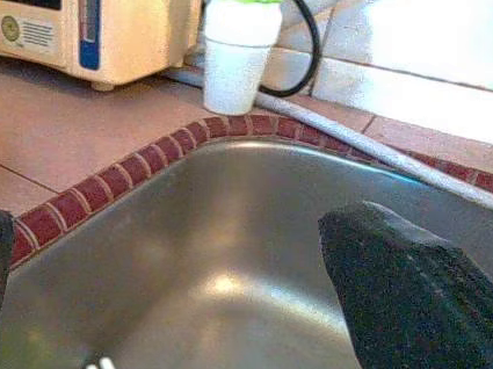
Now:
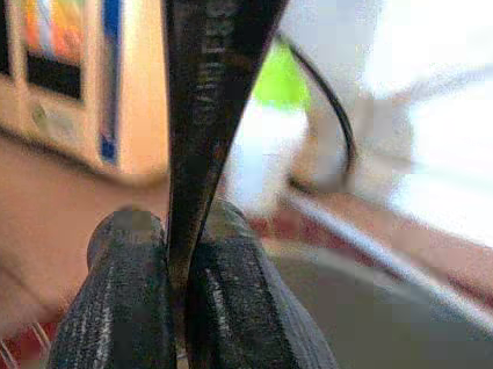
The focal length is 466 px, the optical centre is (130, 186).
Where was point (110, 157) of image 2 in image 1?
[91, 61]
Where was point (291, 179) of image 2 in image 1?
[261, 84]
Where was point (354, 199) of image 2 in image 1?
[319, 100]
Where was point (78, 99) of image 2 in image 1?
[54, 3]
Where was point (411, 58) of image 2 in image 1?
out of view
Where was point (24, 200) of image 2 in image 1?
[6, 110]
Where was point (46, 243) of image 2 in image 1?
[39, 143]
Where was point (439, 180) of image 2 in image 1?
[395, 74]
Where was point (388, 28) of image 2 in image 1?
out of view
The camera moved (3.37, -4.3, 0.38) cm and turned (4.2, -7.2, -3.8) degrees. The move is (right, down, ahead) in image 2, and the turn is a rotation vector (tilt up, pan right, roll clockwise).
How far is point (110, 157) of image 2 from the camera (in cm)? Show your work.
Same point in image 1: (91, 61)
Lens distortion: small
Without the rotation = (91, 61) rotated by (-4.2, 7.2, 3.8) degrees = (157, 97)
Disparity in y = 97 − 157 = -60 px
Pixels from centre = 97 − 186 = -89 px
Depth = (focal length × move down − pixels from centre × move ahead) ÷ disparity = (466 × (-4.3) − (-89) × 0.38) ÷ (-60) = (-2003.8 − (-33.82)) ÷ (-60) = -1969.98 ÷ (-60) = 32.8 cm
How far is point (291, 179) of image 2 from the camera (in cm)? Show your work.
Same point in image 1: (261, 84)
Lens distortion: small
Without the rotation = (261, 84) rotated by (-4.2, 7.2, 3.8) degrees = (330, 127)
Disparity in y = 127 − 179 = -52 px
Pixels from centre = 127 − 186 = -59 px
Depth = (focal length × move down − pixels from centre × move ahead) ÷ disparity = (466 × (-4.3) − (-59) × 0.38) ÷ (-52) = (-2003.8 − (-22.42)) ÷ (-52) = -1981.38 ÷ (-52) = 38.1 cm
